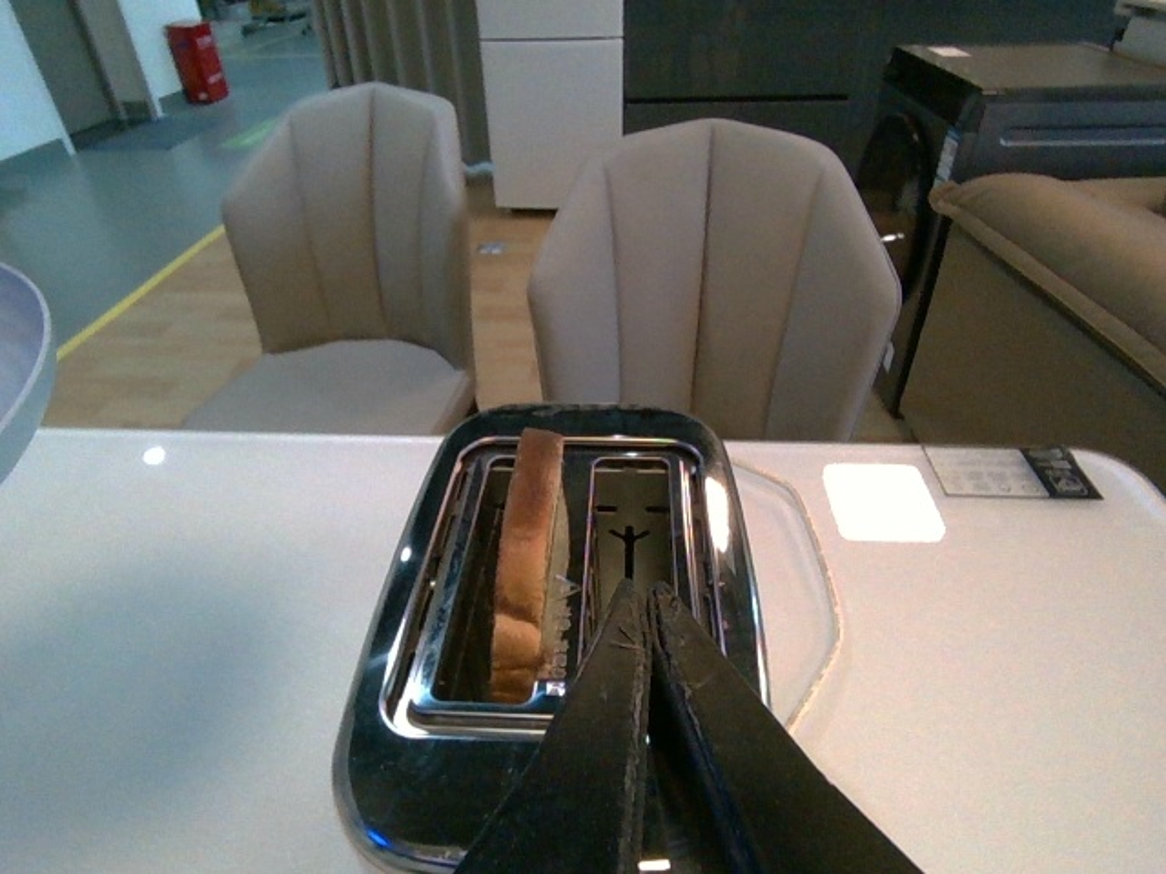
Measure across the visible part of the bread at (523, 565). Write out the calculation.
Real span ≈ 2.0 cm
Opposite edges: (498, 563), (551, 569)
Apparent span = √((551 − 498)² + (569 − 563)²) = 53 px
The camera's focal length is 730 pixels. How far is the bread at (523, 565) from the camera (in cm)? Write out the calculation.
Distance = focal length × real span / apparent span = 730 × 2.0 / 53 = 27.5 cm
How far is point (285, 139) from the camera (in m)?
1.275
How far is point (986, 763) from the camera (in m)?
0.435
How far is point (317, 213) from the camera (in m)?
1.319
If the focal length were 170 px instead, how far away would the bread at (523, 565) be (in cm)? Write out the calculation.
Distance = focal length × real span / apparent span = 170 × 2.0 / 53 = 6.4 cm
